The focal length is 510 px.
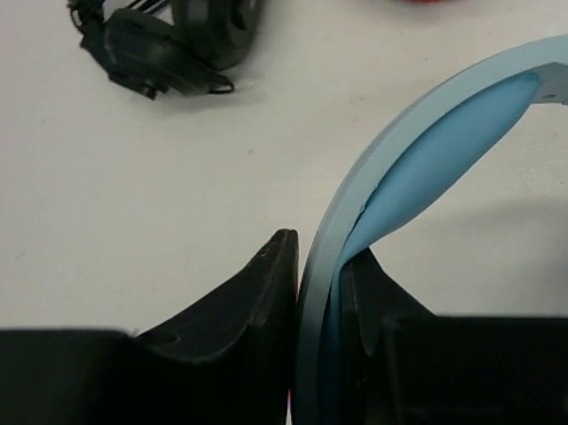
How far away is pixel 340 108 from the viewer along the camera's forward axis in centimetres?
36.8

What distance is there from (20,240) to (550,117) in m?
0.445

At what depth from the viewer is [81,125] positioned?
464 mm

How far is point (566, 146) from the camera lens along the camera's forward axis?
0.996ft

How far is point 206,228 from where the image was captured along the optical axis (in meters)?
0.403

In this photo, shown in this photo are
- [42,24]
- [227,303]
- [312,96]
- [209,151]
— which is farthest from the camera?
[42,24]

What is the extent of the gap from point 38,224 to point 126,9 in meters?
0.211

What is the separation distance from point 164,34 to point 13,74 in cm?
22.8

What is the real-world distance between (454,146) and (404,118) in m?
0.014

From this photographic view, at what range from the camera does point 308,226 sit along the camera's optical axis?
369mm

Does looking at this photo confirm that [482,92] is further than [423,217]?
No

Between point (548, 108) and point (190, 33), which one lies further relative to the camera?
point (190, 33)

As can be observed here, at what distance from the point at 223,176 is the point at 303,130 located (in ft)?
0.238

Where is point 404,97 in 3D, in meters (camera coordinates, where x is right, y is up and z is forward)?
(0.084, 0.080, 0.349)

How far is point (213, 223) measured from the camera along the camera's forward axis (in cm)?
40.1

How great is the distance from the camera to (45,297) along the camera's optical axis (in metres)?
0.461

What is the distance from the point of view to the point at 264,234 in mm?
383

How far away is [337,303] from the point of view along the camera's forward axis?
4.60 inches

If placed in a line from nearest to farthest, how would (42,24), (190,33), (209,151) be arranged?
(190,33) < (209,151) < (42,24)

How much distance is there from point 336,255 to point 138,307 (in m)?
0.336

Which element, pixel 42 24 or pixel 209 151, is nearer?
pixel 209 151

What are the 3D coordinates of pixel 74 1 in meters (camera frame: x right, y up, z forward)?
(-0.166, 0.168, 0.416)

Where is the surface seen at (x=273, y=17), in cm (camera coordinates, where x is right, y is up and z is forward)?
(-0.8, 15.3, 39.8)
